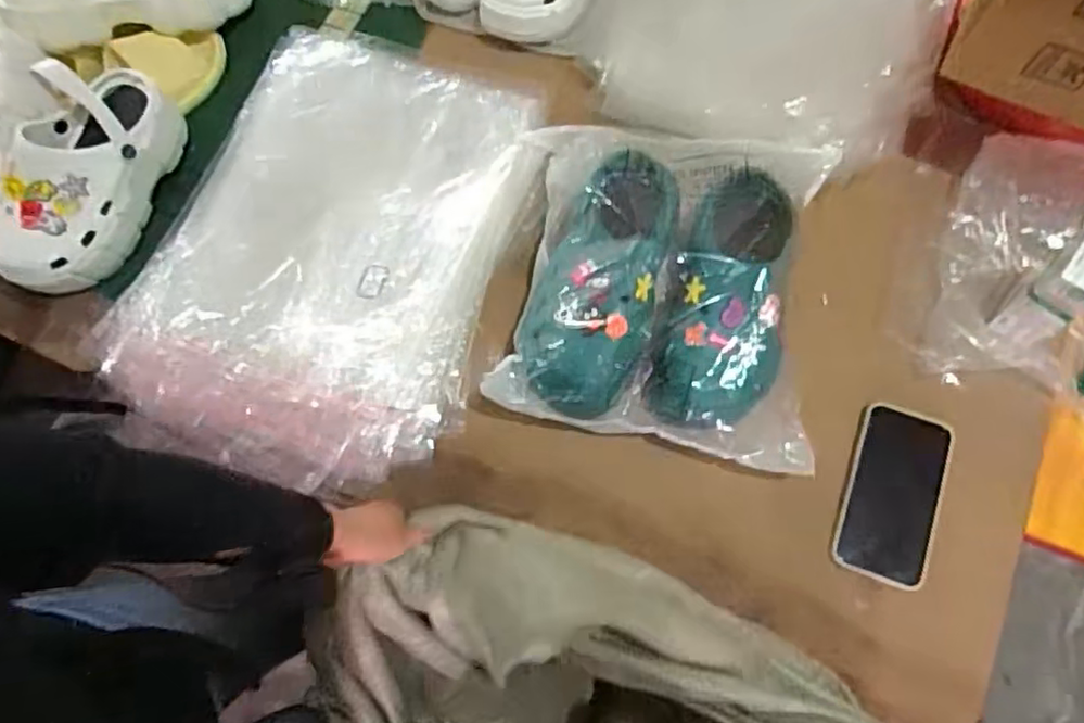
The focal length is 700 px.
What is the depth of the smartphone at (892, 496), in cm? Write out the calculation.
Edge pixels: (909, 412), (874, 578)
Actual size across the line of sight ≈ 15.8 cm
Size in the image = √((909 - 874)² + (578 - 412)²) = 170 px
Distance from the camera = focal length · actual size / size in the image = 700 · 15.8 / 170 = 65.1 cm
